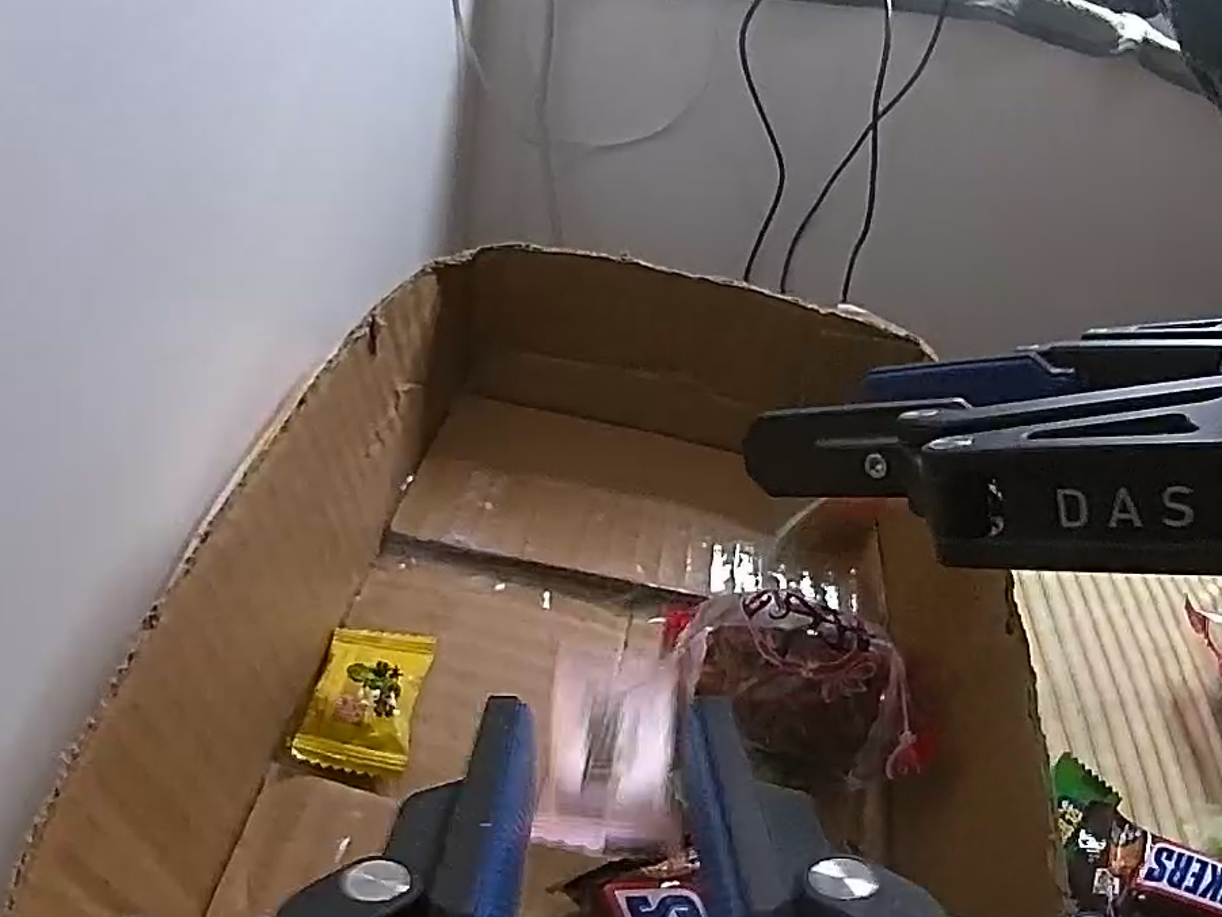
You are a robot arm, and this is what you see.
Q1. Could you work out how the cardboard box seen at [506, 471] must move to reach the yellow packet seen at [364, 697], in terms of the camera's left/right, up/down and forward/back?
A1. 2.5 cm to the left, 5.7 cm down, 7.9 cm back

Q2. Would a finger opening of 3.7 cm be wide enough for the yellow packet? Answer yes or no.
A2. Yes

